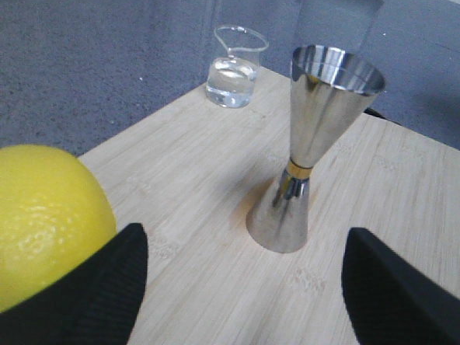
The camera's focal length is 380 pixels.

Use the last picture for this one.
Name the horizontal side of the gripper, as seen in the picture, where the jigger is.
Right
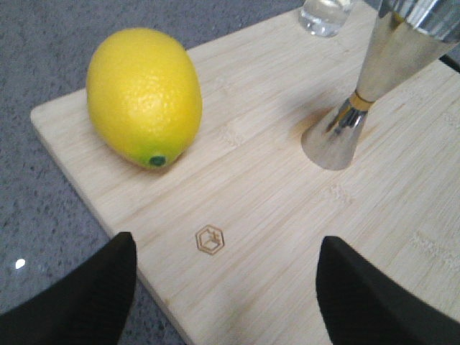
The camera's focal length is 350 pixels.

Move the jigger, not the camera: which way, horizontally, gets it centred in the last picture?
Left
